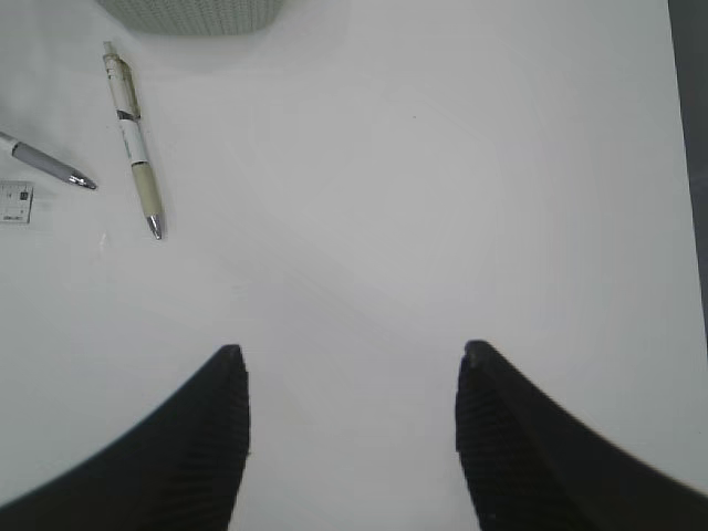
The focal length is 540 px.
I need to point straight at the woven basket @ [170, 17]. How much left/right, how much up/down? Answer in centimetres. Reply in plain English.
Needs 11.6 cm left and 6.0 cm up to point at the woven basket.
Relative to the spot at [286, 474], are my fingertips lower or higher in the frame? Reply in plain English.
In the frame, the fingertips appear higher than the spot at [286, 474].
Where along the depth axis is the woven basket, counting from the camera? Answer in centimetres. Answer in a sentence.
Its depth is about 37.2 cm.
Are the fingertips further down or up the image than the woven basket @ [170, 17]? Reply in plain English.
The fingertips are further down in the image.
